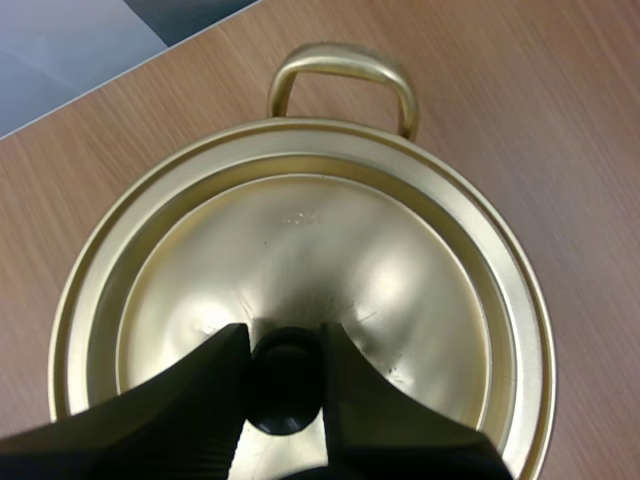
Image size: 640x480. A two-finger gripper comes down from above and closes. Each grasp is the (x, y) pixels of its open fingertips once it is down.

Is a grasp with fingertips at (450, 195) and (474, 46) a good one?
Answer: No

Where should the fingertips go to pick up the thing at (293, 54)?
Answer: [[245, 97], [438, 113]]

